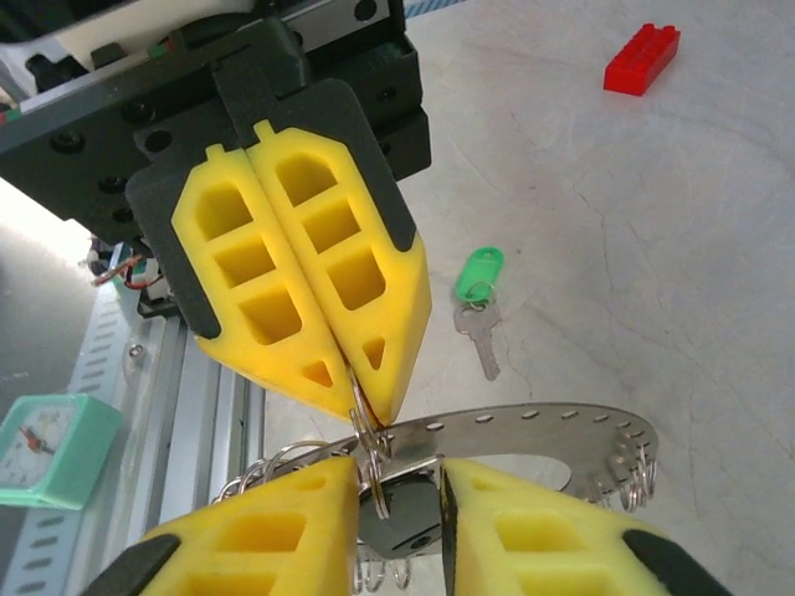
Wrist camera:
In gripper-forward terms, how far away is the green-headed key seen at (478, 276) from the tips?
About 8.5 inches

how much do we shift the wrist sideways to center the fingers on the red brick seen at (645, 58)
Right by 7.6 inches

How far must you still advance to be level with the red brick seen at (645, 58)?
About 13.9 inches

How far left/right must the TCP travel to sit in line with the green-headed key seen at (478, 276)?
Right by 2.1 inches

Hand frame: the red brick seen at (645, 58)'s up/down offset from the tool axis?
Up by 2.9 inches

